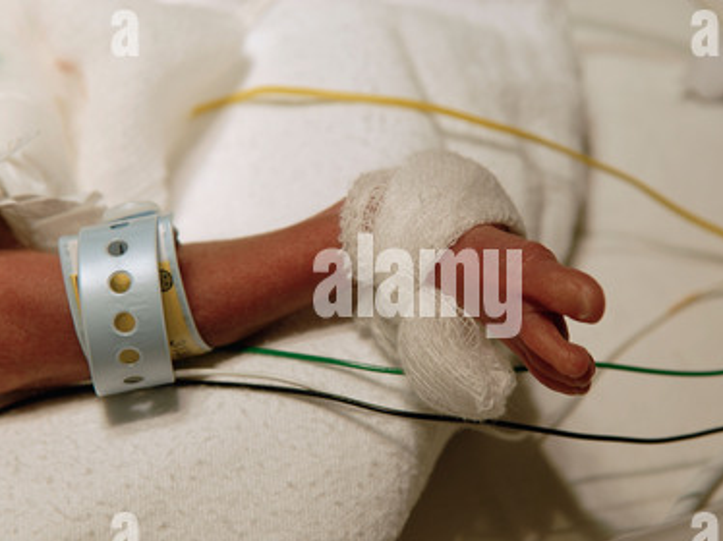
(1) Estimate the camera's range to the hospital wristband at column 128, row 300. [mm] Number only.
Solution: 171
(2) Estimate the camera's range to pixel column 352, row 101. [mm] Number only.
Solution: 217
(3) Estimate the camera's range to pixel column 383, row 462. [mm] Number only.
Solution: 186
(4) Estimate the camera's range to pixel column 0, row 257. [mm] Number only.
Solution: 179
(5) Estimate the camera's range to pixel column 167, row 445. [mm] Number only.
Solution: 182
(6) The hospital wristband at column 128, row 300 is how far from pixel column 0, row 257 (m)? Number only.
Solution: 0.024
